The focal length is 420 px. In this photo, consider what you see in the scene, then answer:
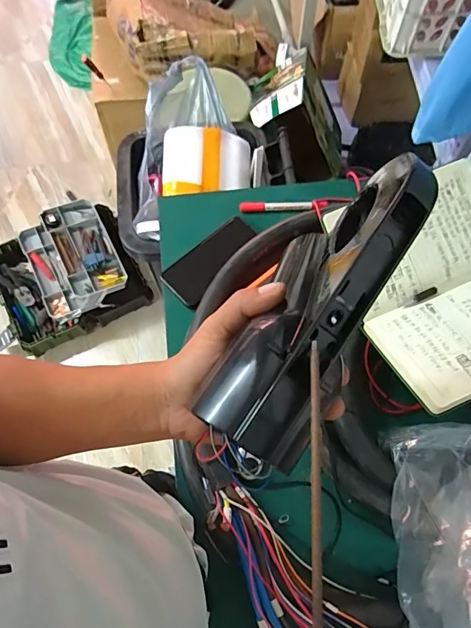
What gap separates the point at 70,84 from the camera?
2132 millimetres

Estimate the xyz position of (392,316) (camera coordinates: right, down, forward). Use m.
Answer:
(0.196, 0.010, 0.533)

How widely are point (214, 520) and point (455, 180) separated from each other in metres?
0.521

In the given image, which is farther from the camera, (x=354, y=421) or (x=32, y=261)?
(x=32, y=261)

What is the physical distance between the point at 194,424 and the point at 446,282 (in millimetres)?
411

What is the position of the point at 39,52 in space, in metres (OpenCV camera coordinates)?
(-0.923, -1.185, 2.225)

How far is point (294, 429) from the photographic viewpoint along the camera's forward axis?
0.763 feet

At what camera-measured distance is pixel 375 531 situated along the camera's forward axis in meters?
0.482

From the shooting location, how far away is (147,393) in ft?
0.990

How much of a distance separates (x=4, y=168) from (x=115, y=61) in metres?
0.606

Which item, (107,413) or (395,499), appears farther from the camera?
(395,499)

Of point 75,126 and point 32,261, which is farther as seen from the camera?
point 75,126

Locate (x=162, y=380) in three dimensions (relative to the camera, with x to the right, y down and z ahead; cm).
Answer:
(-5.3, 5.1, 29.8)

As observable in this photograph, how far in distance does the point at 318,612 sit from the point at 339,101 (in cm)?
190.3

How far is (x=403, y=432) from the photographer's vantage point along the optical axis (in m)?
0.517

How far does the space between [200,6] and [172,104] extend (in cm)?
72.7

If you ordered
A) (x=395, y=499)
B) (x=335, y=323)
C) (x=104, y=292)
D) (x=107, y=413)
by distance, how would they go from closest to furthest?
1. (x=335, y=323)
2. (x=107, y=413)
3. (x=395, y=499)
4. (x=104, y=292)

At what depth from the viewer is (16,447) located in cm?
29.8

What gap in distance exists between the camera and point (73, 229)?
1509mm

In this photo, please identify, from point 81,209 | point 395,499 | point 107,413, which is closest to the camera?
point 107,413

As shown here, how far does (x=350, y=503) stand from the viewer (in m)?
0.499

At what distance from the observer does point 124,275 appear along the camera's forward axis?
1.416m

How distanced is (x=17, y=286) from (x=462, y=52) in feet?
4.528
